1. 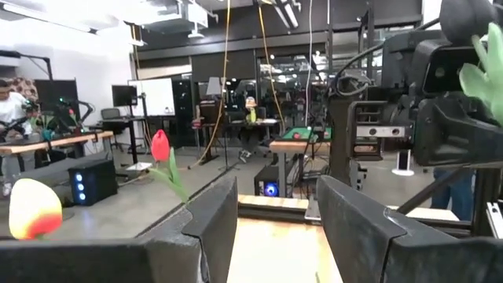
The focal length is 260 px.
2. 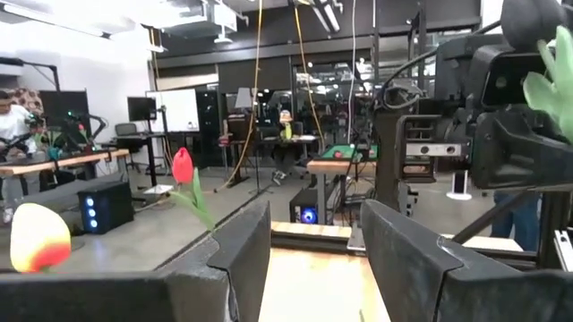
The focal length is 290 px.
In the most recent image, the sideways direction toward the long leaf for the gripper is left.
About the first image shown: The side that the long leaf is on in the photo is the left.
